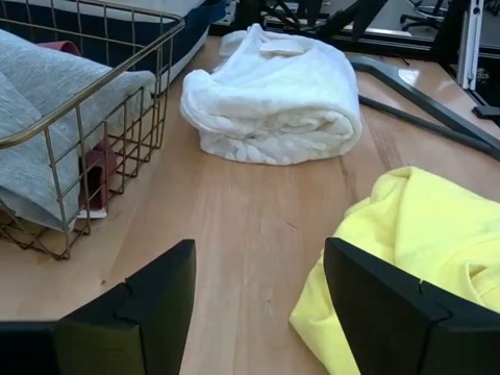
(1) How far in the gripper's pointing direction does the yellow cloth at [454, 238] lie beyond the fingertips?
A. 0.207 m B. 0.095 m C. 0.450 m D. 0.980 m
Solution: B. 0.095 m
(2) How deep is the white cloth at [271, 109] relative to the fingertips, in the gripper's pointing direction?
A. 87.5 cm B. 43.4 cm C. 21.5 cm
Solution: C. 21.5 cm
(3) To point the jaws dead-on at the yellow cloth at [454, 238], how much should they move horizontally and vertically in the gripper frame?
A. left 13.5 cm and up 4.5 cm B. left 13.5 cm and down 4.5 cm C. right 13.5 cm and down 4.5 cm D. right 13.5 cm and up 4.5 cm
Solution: C. right 13.5 cm and down 4.5 cm
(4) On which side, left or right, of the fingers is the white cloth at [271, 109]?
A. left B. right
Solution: B. right
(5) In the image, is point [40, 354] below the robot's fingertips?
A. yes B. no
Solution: A. yes
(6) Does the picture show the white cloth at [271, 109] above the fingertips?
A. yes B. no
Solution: A. yes
